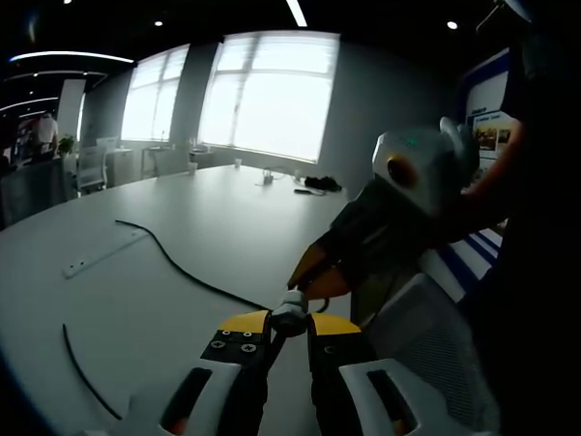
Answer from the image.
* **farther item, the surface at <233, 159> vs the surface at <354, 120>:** The surface at <233, 159>.
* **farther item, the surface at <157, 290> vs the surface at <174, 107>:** The surface at <174, 107>.
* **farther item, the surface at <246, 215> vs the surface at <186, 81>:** The surface at <186, 81>.
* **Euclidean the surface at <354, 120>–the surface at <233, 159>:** 167 cm.
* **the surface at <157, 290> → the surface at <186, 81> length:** 369 cm.
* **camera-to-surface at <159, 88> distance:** 277 cm.
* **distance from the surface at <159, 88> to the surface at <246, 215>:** 398 cm.
